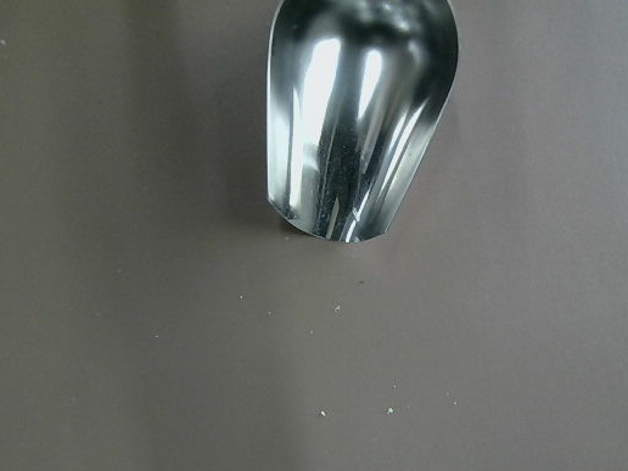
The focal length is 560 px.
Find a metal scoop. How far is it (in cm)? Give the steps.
Position in the image: (364, 57)
Edge pixels: (268, 115), (439, 115)
Apparent size = 439 − 268 = 171 px
True size ≈ 9.0 cm
Depth = focal length × true size ÷ apparent size = 560 × 9.0 ÷ 171 = 29.5 cm
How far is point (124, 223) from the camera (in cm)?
32.8
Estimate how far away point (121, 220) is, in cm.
32.8
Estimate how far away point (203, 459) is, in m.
0.333
